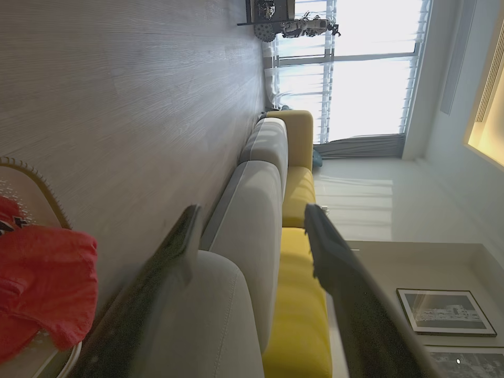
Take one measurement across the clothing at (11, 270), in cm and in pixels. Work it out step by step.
Real span ≈ 20.1 cm
Edges: (11, 200), (11, 358)
Span in the image = 358 − 200 = 158 px
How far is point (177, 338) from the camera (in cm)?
49.4
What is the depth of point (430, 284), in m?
2.363
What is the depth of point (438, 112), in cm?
372.8
